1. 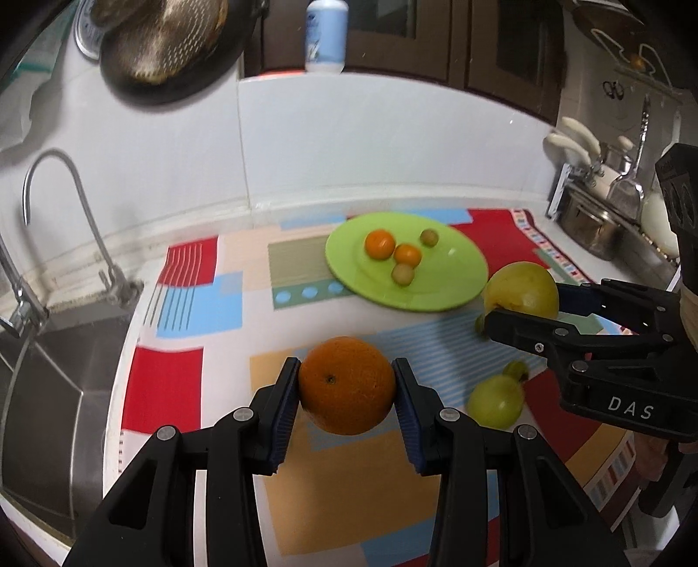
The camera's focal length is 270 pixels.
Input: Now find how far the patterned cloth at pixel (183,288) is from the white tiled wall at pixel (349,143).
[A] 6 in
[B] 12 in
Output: B
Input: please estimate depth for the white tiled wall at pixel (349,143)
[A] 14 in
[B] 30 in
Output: A
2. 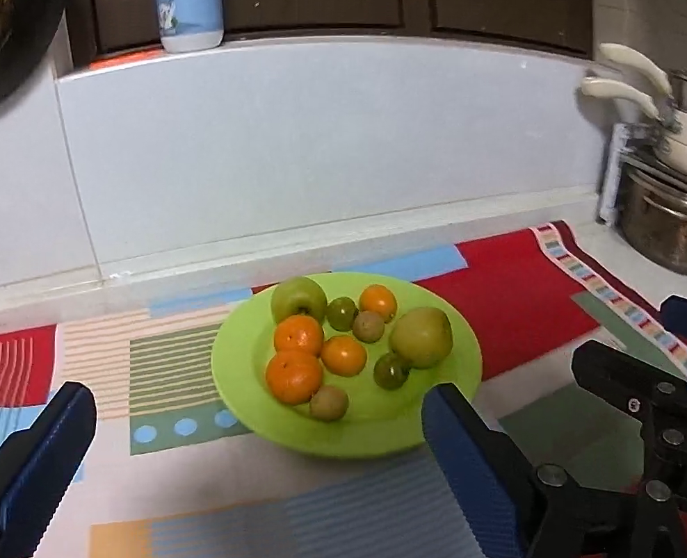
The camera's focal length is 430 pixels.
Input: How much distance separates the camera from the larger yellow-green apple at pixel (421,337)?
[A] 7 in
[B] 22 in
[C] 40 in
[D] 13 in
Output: D
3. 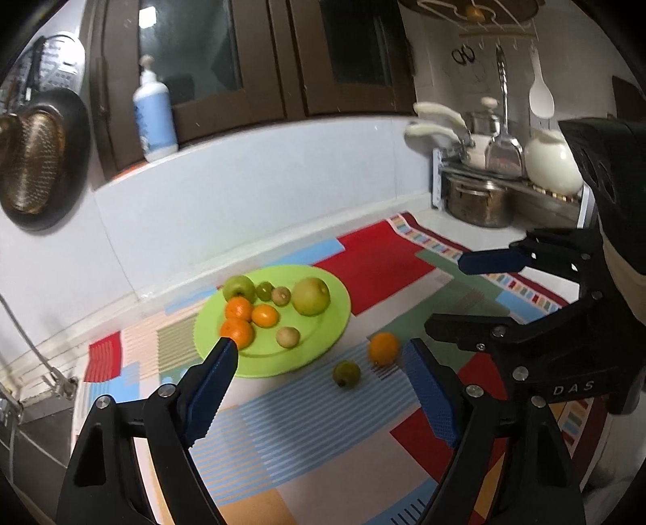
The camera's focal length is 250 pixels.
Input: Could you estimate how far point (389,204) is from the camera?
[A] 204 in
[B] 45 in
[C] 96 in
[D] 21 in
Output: D
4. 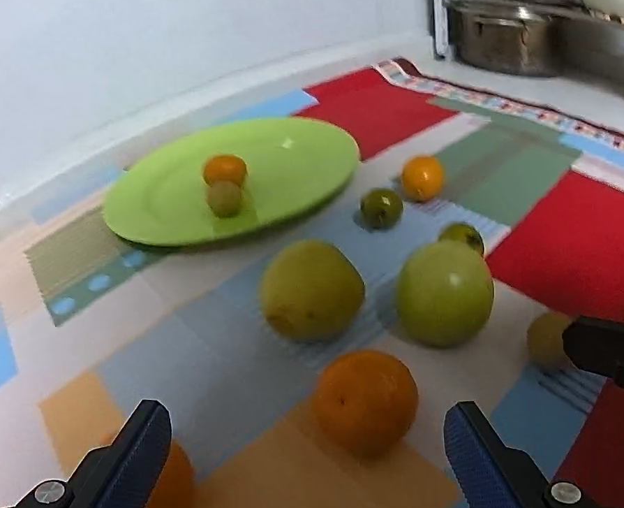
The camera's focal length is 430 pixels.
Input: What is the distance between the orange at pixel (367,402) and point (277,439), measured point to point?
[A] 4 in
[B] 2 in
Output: B
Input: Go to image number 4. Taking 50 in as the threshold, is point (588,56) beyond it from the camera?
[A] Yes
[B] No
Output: B
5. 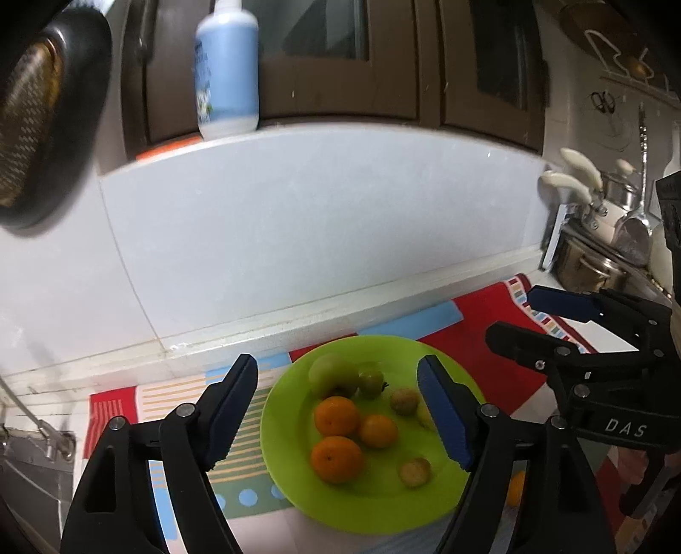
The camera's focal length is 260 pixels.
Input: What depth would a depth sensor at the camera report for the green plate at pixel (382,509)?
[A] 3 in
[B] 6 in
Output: B
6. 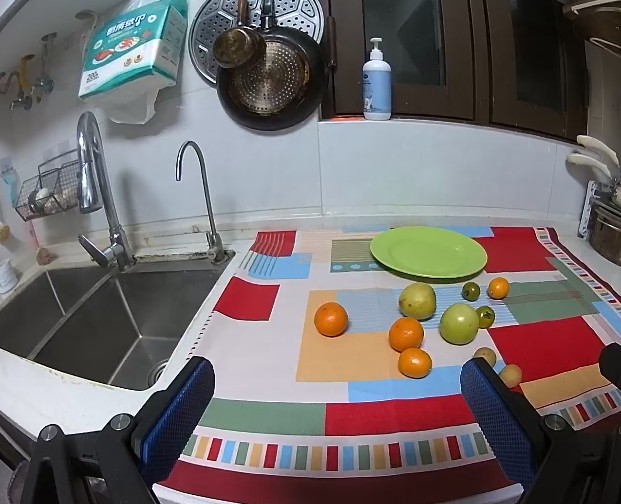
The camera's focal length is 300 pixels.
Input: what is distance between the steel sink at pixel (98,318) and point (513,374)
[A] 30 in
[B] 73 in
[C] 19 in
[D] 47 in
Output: A
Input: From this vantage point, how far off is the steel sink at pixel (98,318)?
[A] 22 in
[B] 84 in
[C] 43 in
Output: A
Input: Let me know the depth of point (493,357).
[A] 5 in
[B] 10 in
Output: B
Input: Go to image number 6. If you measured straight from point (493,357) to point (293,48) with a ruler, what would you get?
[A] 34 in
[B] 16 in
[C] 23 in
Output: C
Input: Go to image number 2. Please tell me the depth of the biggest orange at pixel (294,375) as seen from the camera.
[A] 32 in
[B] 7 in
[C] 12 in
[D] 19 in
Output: C
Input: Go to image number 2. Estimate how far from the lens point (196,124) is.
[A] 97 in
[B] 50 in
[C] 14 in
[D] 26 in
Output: C
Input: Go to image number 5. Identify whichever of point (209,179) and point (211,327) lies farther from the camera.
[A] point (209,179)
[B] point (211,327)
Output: B
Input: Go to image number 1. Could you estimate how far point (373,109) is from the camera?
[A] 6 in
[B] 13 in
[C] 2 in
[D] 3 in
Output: B
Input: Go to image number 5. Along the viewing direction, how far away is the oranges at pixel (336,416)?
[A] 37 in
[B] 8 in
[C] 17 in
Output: B
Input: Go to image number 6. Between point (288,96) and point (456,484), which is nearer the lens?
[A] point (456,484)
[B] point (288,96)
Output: A
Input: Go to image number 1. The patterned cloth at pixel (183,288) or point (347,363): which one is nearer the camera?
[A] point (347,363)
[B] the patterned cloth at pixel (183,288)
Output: A
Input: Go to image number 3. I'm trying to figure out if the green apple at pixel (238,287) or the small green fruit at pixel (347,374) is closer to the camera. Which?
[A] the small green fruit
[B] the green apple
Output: A
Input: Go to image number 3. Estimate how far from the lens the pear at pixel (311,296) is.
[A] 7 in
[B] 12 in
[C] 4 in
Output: B
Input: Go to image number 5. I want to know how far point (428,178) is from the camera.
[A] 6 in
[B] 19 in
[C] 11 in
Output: C
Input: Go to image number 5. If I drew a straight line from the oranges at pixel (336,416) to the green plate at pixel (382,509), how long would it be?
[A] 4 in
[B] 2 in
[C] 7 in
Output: A
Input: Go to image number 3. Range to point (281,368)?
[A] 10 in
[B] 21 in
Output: A
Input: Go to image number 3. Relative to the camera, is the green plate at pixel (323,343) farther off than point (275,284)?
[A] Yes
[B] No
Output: B
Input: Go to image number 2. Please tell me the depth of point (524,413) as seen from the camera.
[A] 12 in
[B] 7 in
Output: A
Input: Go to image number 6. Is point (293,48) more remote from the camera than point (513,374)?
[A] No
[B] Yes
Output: B
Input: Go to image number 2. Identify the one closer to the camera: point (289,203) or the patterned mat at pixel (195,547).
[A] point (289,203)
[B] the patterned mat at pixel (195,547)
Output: B
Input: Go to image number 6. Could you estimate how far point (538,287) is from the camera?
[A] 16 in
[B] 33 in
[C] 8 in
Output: A
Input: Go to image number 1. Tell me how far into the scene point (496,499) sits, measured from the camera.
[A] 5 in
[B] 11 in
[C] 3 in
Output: A
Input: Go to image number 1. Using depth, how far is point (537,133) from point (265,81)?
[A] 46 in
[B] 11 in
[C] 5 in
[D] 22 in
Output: D
